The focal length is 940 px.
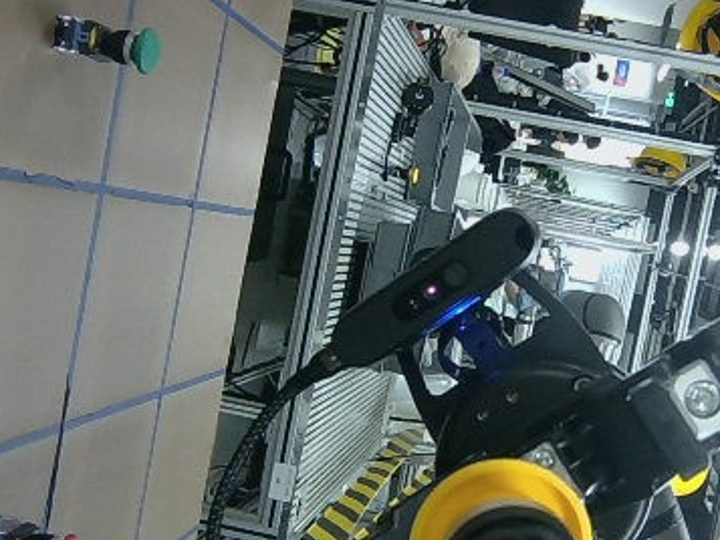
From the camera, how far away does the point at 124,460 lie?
113.2 centimetres

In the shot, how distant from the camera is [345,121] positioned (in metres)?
1.913

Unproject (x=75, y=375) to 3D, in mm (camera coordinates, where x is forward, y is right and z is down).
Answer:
(975, -282, 107)

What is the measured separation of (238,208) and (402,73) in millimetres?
1003

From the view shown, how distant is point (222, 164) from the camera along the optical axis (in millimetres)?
1256

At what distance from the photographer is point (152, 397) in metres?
1.177

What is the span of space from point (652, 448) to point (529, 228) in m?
0.106

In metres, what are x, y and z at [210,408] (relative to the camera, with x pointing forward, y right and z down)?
(1.393, -0.215, 0.202)

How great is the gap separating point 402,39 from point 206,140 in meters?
1.073

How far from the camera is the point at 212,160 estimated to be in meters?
1.222

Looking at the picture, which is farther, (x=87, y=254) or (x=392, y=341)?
(x=87, y=254)

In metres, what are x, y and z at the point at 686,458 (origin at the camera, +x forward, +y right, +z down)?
(0.229, 0.083, 0.048)

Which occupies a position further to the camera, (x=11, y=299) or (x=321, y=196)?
(x=321, y=196)

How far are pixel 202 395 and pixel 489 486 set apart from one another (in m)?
1.186

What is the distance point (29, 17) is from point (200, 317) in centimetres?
56.2

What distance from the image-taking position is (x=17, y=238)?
831mm

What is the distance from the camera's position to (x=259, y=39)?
4.260ft

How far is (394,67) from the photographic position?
7.022ft

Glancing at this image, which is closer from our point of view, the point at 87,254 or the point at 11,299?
the point at 11,299

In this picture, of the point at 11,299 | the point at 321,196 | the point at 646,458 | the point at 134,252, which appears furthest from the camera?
the point at 321,196

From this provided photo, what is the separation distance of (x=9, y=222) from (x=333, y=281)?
122.2 centimetres

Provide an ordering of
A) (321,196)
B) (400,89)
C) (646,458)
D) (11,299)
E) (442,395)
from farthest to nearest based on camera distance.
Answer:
(400,89)
(321,196)
(11,299)
(442,395)
(646,458)

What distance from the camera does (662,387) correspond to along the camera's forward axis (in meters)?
0.233
